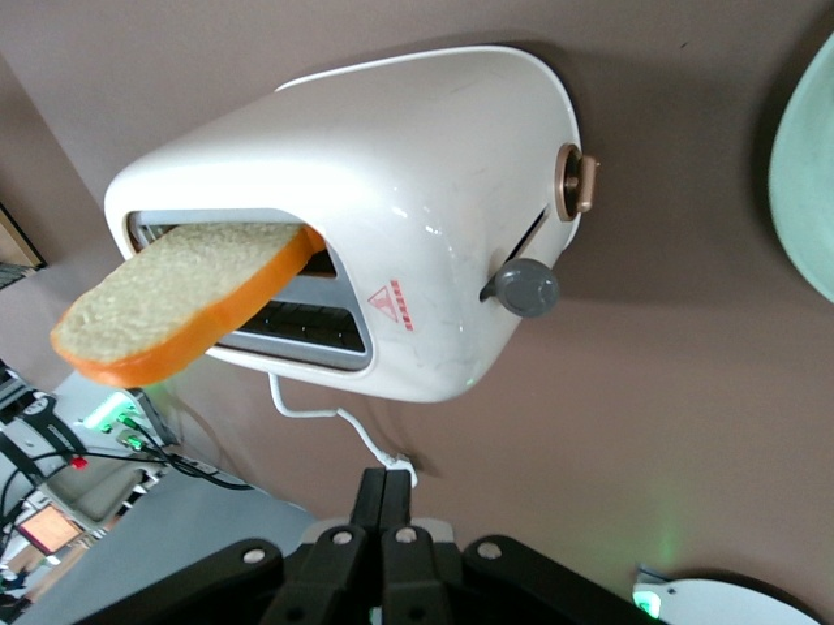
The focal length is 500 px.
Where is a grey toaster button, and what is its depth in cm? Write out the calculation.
Pixel: (524, 285)
Edges: (496, 274), (557, 301)
Apparent size = sqrt((557 - 496)^2 + (301 - 274)^2) = 67 px
True size ≈ 2.4 cm
Distance from the camera = focal length * true size / apparent size = 500 * 2.4 / 67 = 17.9 cm
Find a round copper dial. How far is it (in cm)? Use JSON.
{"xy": [575, 181], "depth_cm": 25.7}
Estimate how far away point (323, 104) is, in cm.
23.5
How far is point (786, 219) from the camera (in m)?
0.24
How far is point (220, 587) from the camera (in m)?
0.09
